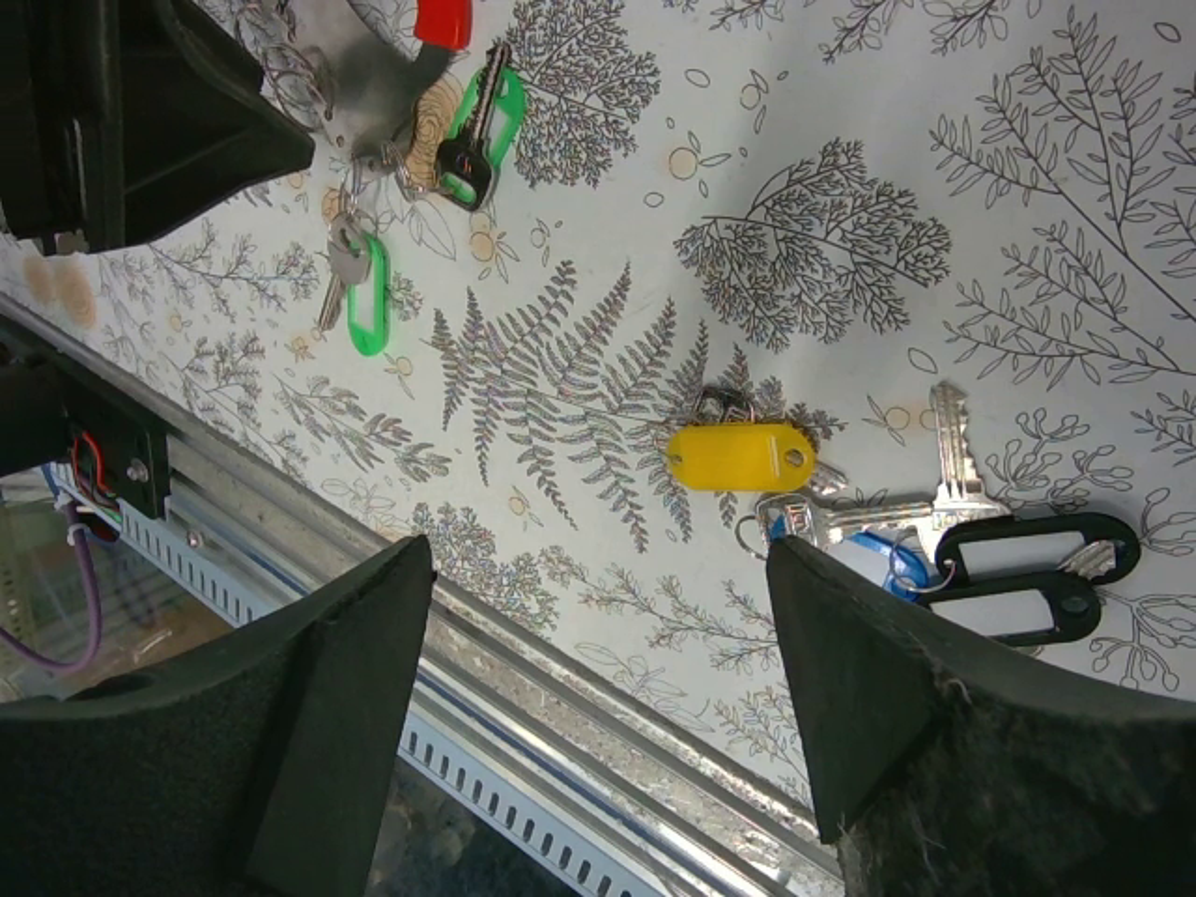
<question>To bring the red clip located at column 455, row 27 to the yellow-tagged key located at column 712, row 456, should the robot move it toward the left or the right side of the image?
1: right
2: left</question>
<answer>1</answer>
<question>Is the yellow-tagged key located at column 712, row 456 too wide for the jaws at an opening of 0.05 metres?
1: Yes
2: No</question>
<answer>2</answer>
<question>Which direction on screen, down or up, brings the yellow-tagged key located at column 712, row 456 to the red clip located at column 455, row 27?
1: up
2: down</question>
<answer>1</answer>
